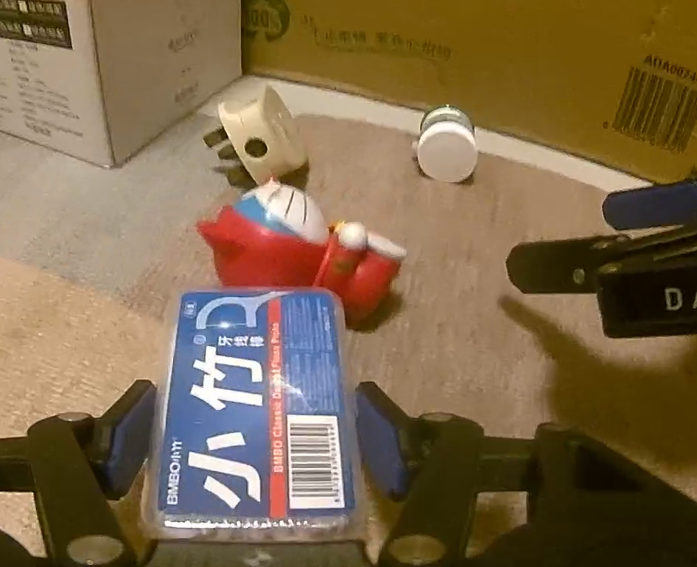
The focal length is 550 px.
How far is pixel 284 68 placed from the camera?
33.7 cm

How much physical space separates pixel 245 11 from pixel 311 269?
0.222 meters

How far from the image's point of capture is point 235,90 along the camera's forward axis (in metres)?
0.328

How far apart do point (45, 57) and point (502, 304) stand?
9.34 inches

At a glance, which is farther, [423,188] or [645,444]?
[423,188]

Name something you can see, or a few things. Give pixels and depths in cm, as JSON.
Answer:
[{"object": "cream plug adapter", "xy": [256, 142], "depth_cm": 23.4}, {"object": "blue label", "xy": [253, 411], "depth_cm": 13.2}]

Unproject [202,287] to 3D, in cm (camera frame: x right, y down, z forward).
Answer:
(-5.6, 0.2, 20.8)

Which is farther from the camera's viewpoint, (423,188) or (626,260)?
(423,188)

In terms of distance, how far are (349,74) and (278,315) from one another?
22.1cm

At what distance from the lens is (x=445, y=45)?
29.7 centimetres

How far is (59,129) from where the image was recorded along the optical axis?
24.7cm

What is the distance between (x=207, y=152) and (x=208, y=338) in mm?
153

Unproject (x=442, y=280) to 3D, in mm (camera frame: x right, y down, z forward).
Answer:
(39, -1, 227)

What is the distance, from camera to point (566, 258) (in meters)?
0.179

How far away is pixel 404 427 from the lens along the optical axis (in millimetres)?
110

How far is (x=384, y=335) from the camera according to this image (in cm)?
20.4

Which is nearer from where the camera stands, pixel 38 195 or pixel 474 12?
pixel 38 195

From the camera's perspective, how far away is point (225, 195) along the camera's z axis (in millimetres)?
249
